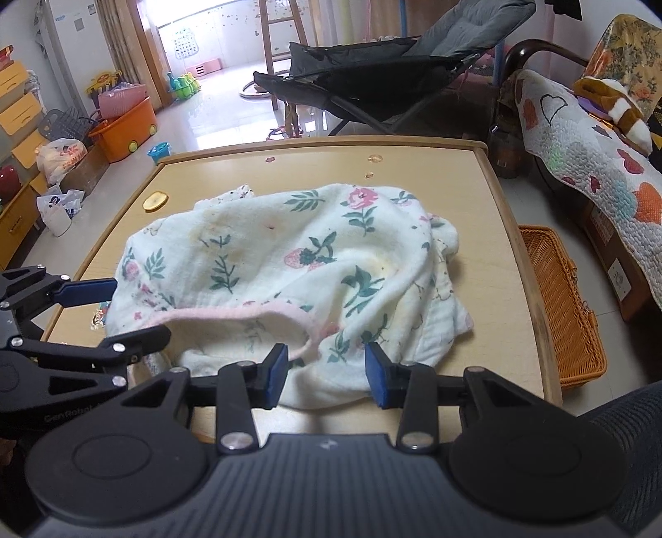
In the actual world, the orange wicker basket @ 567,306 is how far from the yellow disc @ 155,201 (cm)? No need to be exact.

80 cm.

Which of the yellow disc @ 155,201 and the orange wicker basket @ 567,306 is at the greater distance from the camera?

The orange wicker basket.

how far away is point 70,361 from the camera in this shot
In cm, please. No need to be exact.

11 cm.

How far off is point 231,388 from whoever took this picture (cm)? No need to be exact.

8 cm.

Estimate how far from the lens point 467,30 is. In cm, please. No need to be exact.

66 cm.

